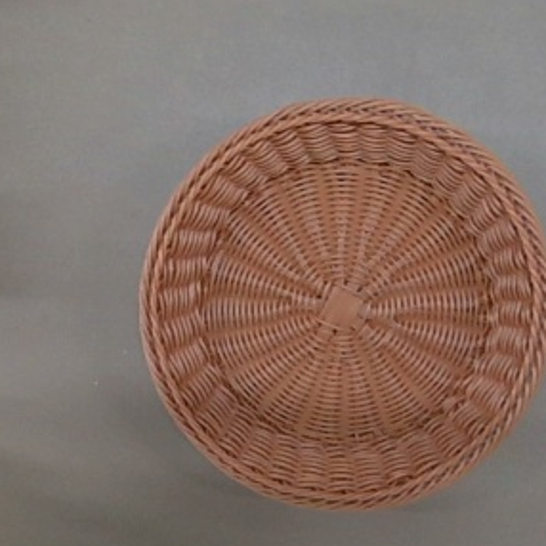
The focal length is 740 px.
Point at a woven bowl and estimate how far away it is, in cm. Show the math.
Position in the image: (350, 293)
Edge pixels: (347, 100), (347, 508)
Size in pixels = 508 - 100 = 408 px
Actual size ≈ 29.2 cm
Depth = focal length · actual size / size in pixels = 740 · 29.2 / 408 = 53.0 cm
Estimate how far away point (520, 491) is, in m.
0.596
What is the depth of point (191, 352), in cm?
57.3
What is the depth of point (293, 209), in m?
0.560
